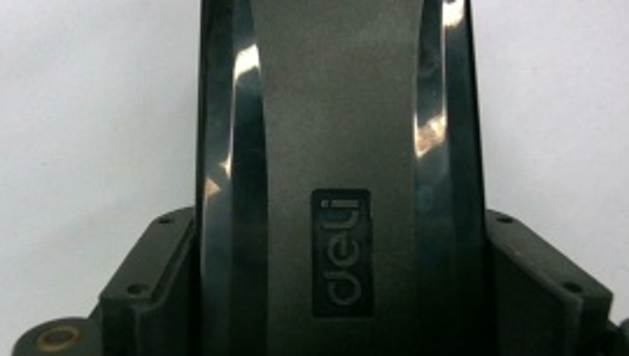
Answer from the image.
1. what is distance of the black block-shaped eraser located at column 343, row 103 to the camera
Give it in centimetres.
Roughly 8.4cm.
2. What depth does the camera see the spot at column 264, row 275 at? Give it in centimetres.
Roughly 7.8cm.
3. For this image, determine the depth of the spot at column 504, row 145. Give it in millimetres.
Roughly 135mm.
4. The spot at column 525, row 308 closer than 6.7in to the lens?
Yes.
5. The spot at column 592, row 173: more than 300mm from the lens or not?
No.
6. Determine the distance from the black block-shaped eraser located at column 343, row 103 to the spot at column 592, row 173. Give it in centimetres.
Roughly 8.5cm.
